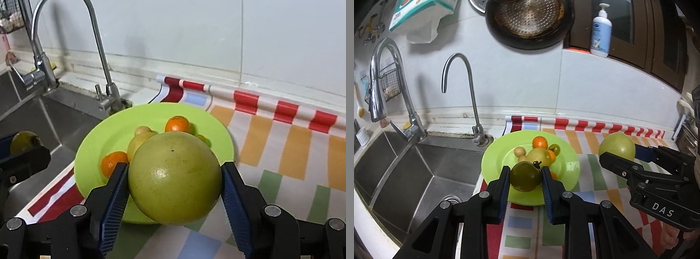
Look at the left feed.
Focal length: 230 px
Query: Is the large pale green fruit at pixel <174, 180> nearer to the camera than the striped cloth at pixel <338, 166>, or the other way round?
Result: The large pale green fruit.
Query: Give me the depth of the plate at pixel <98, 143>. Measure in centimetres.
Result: About 32.8 cm.
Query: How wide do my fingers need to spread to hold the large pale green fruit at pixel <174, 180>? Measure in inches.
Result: About 1.8 in.
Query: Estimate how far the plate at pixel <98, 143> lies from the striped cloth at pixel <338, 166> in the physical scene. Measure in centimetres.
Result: About 35.9 cm.
